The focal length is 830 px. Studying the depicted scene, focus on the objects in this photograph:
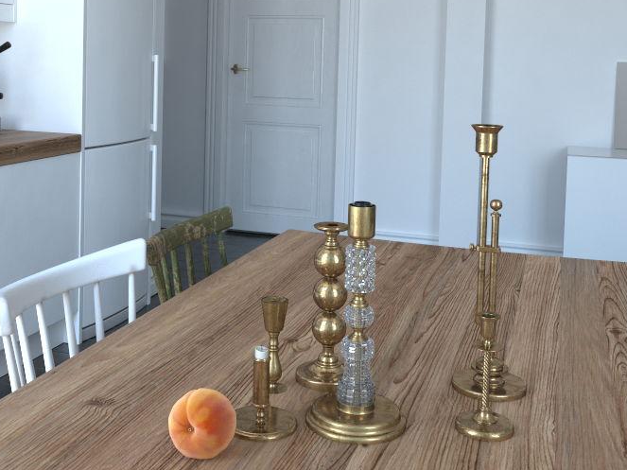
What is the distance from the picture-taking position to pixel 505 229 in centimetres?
519

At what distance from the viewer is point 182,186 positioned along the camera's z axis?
5.77 m

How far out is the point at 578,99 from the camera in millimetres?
4914

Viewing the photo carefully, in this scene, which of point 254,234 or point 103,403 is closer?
point 103,403

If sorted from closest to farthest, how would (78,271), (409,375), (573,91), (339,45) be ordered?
(409,375) < (78,271) < (573,91) < (339,45)

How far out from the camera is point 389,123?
207 inches

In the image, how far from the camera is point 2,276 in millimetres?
2997

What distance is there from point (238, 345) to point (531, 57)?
12.9 ft

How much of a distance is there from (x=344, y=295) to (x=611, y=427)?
41 cm

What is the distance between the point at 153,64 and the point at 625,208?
2.54 m

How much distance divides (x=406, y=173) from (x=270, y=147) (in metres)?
0.94

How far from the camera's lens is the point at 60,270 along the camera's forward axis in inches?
61.6

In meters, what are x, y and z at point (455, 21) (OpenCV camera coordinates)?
(0.84, -1.26, 4.83)

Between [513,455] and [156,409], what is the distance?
0.49m

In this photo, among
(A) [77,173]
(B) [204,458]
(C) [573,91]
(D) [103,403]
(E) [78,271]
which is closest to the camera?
(B) [204,458]

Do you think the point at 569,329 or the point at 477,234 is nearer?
the point at 569,329

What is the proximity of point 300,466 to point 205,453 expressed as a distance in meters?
0.12

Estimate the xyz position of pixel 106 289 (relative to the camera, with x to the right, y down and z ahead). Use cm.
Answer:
(-90, 23, 367)

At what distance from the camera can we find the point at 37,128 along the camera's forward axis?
342cm

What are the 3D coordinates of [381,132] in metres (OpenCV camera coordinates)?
(0.43, -0.65, 5.29)

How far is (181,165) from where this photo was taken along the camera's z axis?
574cm

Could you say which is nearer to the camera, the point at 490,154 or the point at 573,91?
the point at 490,154

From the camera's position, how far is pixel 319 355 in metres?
1.36
